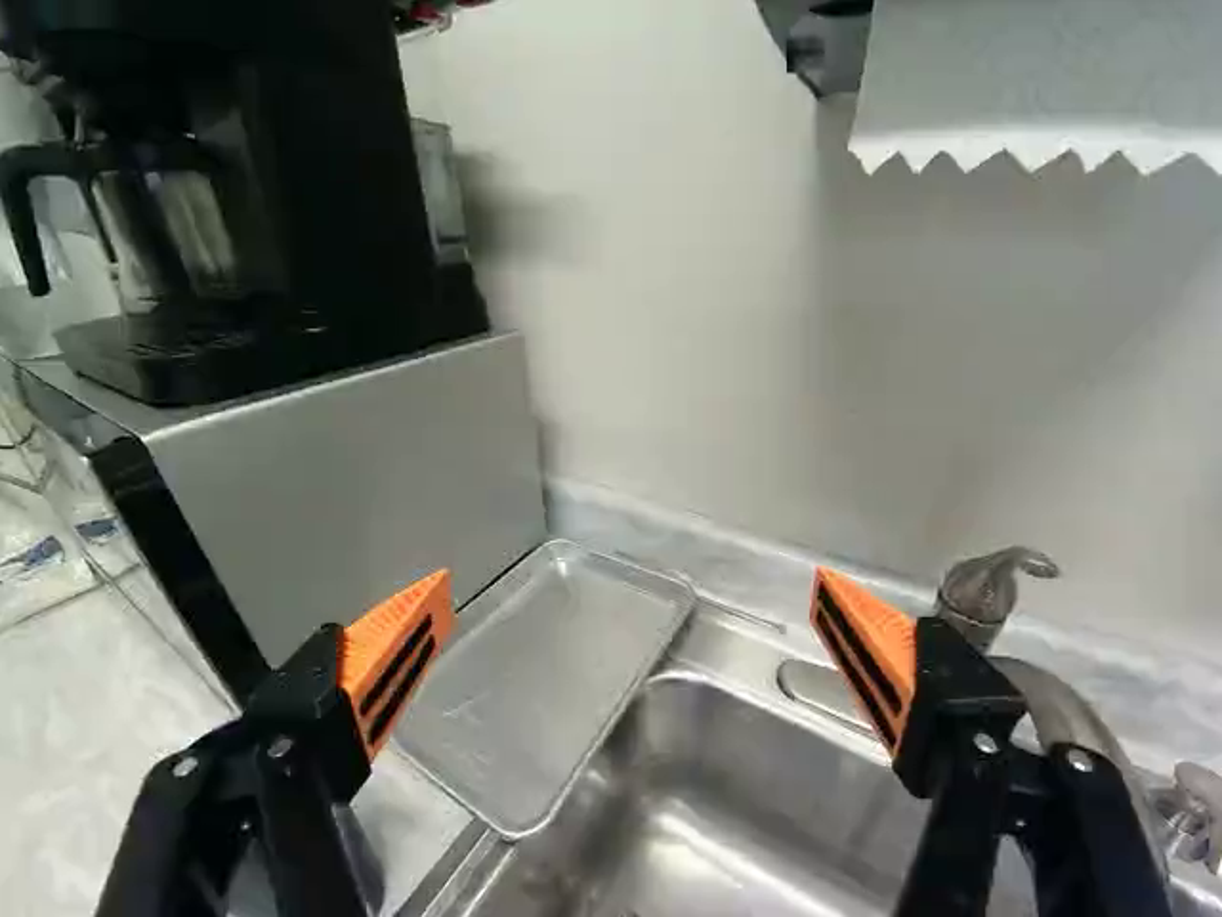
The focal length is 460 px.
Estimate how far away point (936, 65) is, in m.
0.195
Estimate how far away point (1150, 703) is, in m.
0.397
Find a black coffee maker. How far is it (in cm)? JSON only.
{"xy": [239, 153], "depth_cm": 32.5}
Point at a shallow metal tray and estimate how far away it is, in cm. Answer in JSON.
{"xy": [524, 696], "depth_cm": 47.3}
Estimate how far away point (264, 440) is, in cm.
33.4
